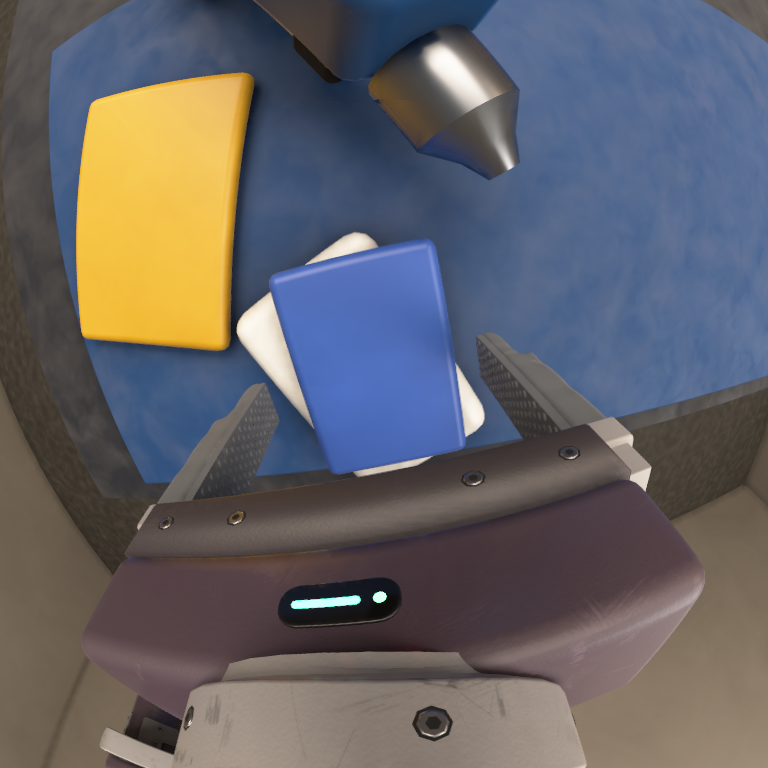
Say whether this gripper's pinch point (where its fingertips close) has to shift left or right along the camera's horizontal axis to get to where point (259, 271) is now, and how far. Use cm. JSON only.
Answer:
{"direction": "left", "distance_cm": 7.1}

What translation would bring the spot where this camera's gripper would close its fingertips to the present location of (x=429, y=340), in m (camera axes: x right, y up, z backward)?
(0.030, 0.021, -0.005)

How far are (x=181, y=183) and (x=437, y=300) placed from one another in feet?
0.55

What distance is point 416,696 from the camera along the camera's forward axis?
2.7cm

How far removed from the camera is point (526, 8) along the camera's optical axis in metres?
0.14

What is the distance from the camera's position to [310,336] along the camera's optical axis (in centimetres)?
18.8

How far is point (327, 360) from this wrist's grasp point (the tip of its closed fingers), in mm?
28

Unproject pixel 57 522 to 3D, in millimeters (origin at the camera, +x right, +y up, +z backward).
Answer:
(-1649, -699, -1204)

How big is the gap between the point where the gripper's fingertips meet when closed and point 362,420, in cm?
3.4

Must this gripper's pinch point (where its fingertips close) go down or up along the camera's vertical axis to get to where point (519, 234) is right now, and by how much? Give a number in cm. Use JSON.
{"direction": "up", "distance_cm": 9.2}

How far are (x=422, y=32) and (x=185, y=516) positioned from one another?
16.3cm

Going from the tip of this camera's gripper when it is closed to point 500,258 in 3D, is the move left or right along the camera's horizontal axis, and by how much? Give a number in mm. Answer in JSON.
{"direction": "right", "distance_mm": 78}

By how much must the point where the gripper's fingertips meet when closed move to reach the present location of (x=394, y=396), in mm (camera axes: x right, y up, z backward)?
(11, -9, -18)

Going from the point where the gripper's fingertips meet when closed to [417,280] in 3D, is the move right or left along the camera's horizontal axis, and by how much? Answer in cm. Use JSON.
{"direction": "right", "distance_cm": 2.3}

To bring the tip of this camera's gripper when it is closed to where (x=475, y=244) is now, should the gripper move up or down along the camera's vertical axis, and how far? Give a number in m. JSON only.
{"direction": "up", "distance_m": 0.083}

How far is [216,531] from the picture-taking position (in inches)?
2.64

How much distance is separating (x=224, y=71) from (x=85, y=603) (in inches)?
89.11

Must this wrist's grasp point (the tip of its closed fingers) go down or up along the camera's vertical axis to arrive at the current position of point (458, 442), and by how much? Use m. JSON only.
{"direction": "down", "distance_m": 0.038}

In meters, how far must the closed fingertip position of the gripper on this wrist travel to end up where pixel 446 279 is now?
0.08

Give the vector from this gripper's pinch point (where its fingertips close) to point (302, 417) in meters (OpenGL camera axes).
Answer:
(-0.051, -0.026, -0.063)
